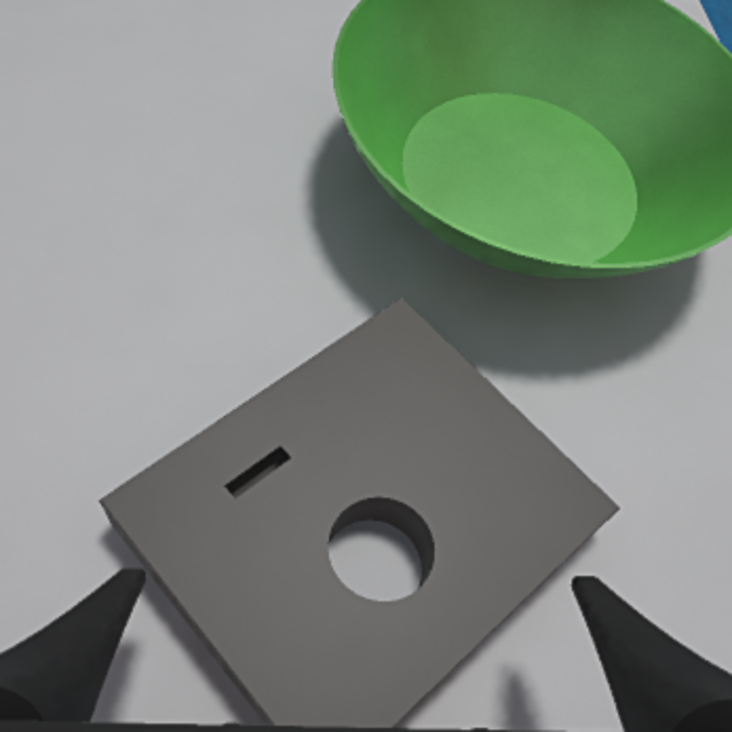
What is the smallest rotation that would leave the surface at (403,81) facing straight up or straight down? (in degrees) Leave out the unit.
48
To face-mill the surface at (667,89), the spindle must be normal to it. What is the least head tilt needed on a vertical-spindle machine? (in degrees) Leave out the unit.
52
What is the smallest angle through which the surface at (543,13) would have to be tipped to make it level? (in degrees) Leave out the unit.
54
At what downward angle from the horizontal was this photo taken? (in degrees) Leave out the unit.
57
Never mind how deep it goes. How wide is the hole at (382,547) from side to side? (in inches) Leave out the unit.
1
